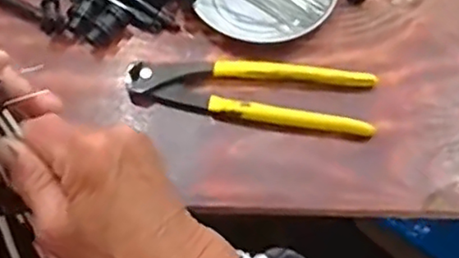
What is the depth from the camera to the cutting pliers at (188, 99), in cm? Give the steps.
Opposite edges: (127, 93), (373, 125)
Real size across the view ~ 20.8 cm
Apparent size = sqrt((373 - 127)**2 + (125 - 93)**2) = 248 px
Focal length ~ 630 px
Distance from the camera = focal length * real size / apparent size = 630 * 20.8 / 248 = 52.8 cm
